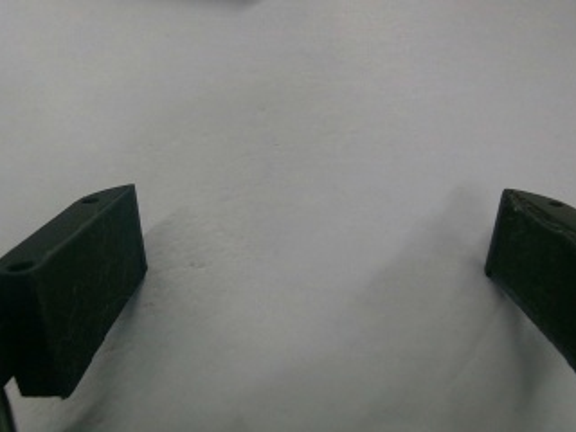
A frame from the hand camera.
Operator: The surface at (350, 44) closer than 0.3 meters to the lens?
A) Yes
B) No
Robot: A
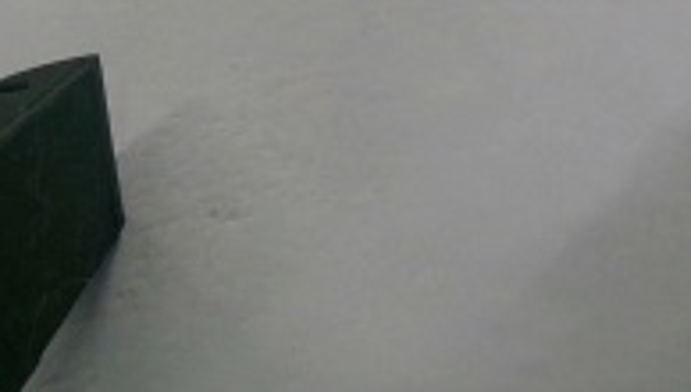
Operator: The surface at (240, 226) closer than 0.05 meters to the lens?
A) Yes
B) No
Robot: B
